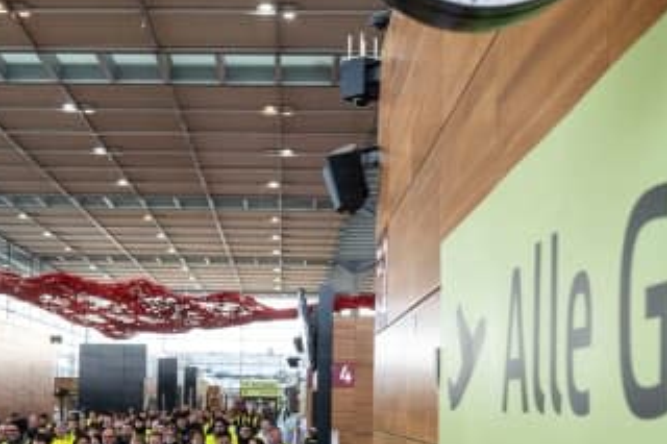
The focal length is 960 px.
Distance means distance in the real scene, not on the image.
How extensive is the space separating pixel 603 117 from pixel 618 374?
52cm

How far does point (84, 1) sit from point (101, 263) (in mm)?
24675

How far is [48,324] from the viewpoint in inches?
1405

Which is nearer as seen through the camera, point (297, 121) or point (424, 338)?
point (424, 338)

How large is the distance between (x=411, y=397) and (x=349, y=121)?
42.3 feet

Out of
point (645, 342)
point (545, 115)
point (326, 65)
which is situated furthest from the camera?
point (326, 65)

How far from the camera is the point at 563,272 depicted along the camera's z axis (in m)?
2.13

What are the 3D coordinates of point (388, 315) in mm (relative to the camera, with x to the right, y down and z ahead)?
(363, 630, 6384)

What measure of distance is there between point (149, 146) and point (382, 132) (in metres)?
12.8

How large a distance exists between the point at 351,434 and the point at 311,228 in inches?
566

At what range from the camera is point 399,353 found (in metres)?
5.58

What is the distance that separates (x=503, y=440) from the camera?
8.63ft

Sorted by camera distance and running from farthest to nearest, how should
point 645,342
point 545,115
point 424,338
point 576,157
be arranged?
1. point 424,338
2. point 545,115
3. point 576,157
4. point 645,342

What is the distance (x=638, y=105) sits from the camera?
70.1 inches

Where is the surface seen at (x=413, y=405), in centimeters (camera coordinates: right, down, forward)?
(41, 95, 491)

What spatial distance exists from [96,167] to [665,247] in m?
20.6

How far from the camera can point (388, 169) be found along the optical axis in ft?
22.4

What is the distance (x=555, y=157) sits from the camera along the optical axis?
2.29 meters

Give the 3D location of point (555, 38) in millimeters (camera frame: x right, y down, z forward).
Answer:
(550, -448, 2526)

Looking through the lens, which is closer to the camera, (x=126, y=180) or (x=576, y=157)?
(x=576, y=157)

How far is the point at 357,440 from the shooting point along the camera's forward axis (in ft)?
47.4

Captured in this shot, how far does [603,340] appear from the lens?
1847 mm
